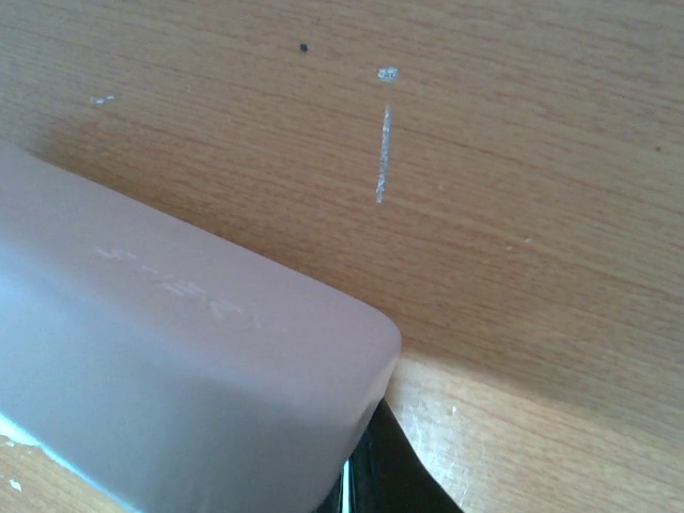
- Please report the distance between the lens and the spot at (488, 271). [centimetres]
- 10.2 cm
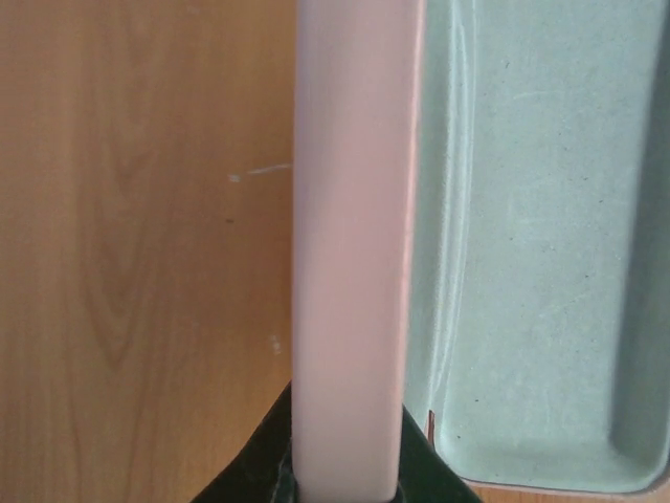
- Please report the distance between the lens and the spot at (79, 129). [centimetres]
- 23.3 cm
